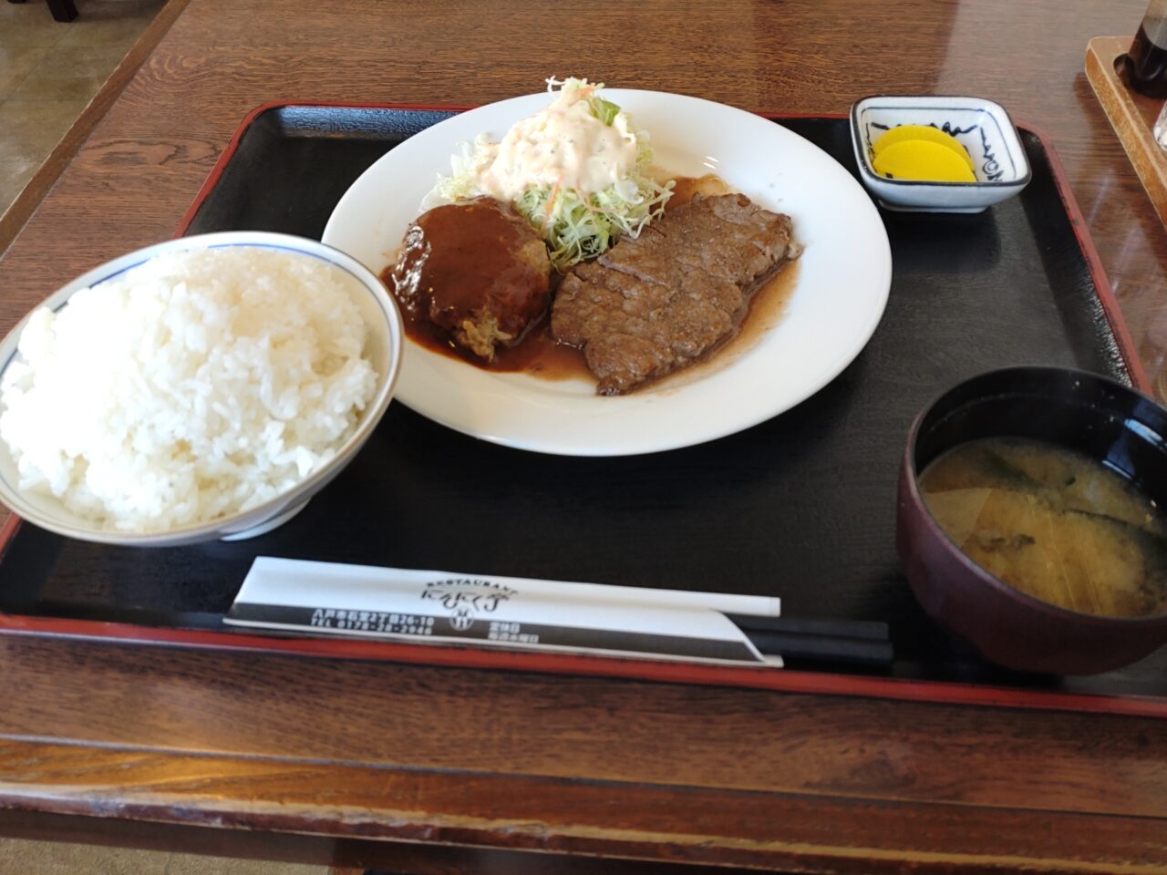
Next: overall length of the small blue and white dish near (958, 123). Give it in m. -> I'd put the small blue and white dish near (958, 123) at 0.087m.
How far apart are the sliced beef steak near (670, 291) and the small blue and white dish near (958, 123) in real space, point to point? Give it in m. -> approx 0.178m
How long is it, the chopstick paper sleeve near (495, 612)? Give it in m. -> Maybe 0.182m.
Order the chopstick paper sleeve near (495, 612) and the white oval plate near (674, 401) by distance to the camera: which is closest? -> The chopstick paper sleeve, I think.
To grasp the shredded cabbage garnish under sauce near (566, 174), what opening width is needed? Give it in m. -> I'd put it at 0.111m.
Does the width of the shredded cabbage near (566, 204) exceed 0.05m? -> yes
